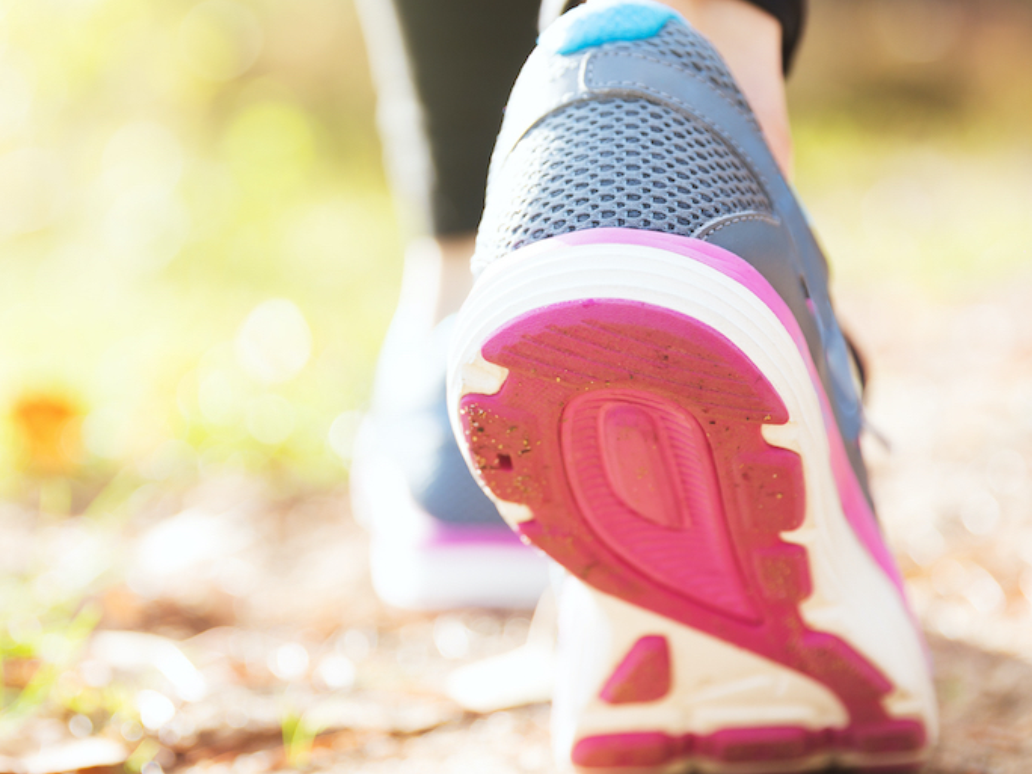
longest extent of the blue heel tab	3.3 centimeters
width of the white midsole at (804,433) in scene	9.4 centimeters
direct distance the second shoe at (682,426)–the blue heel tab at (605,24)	10.0 centimeters
